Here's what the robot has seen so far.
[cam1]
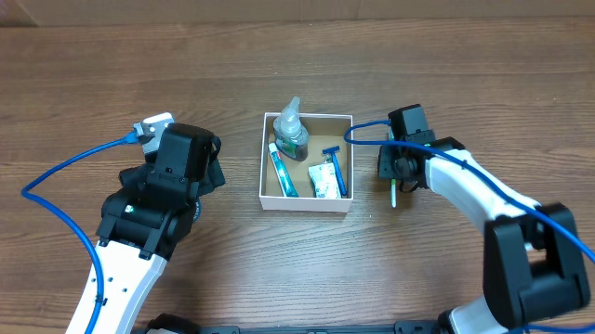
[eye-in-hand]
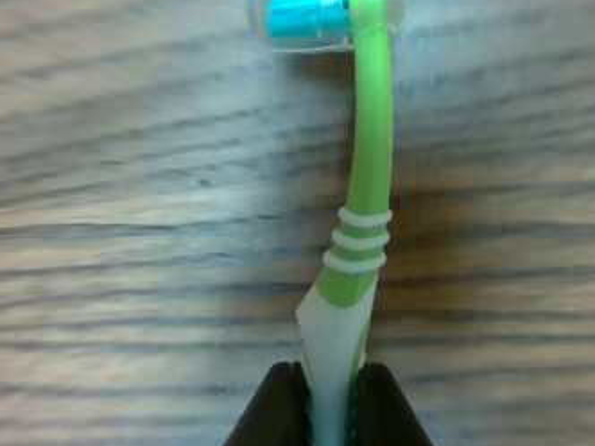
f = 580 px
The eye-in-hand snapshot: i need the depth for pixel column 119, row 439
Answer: ~5.2 inches.
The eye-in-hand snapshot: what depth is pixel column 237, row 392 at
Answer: ~5.1 inches.
